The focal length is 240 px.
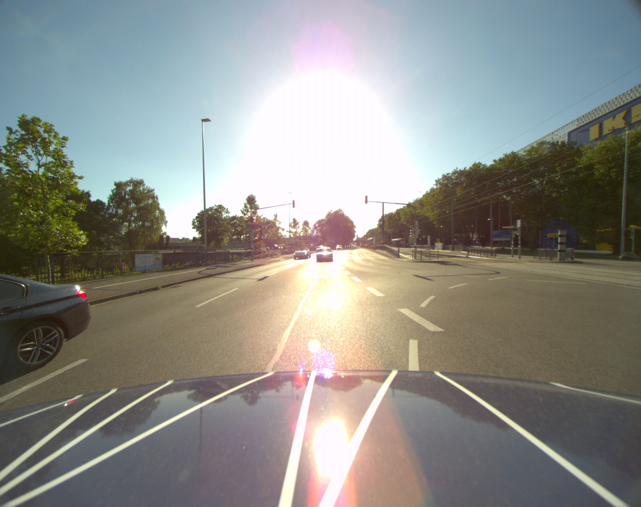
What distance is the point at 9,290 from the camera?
117 inches

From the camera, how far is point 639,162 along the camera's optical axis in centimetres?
3039

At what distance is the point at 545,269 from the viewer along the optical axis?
15.0 m

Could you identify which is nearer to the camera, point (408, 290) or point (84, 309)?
point (84, 309)

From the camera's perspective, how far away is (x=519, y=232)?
22745 mm

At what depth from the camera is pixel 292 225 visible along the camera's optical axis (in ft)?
189

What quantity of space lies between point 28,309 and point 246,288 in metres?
6.92

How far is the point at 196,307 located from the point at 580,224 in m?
49.9

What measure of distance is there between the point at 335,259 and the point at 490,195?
147 ft

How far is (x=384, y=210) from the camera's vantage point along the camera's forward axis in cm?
4270

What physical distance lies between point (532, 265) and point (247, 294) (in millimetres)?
19445

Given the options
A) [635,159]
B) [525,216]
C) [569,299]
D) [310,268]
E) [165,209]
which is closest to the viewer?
[569,299]

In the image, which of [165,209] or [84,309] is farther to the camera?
[165,209]

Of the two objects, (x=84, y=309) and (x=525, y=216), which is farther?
(x=525, y=216)

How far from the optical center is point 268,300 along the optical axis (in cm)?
756

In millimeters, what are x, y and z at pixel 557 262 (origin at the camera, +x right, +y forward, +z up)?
(18359, 19109, -712)

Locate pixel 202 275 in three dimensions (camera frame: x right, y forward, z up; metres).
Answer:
(-6.89, 13.71, -1.27)

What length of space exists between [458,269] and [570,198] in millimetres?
37809

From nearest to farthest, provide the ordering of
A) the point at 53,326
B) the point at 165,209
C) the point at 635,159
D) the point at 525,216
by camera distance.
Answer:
the point at 53,326
the point at 635,159
the point at 525,216
the point at 165,209

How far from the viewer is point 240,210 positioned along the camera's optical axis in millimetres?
32793

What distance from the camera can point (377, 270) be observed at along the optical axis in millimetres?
16259

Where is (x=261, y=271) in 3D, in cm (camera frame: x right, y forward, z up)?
(-415, 1665, -127)

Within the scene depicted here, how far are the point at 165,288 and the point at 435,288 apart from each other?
10829 millimetres
